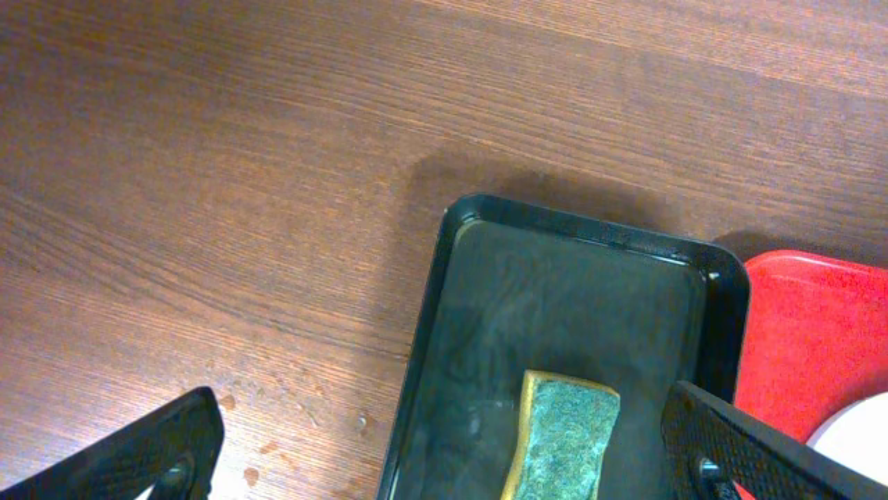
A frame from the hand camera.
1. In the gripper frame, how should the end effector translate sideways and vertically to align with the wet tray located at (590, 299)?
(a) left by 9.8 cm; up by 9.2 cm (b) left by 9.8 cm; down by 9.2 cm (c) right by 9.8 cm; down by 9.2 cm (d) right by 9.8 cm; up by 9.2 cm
c
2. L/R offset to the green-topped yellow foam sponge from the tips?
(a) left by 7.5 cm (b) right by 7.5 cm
b
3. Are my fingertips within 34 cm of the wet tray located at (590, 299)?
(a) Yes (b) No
a
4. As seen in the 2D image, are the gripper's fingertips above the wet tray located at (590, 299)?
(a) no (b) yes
a
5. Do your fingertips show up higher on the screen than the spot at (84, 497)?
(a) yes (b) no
a
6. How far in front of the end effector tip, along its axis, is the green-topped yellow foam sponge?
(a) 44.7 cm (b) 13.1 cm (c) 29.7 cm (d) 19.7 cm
b
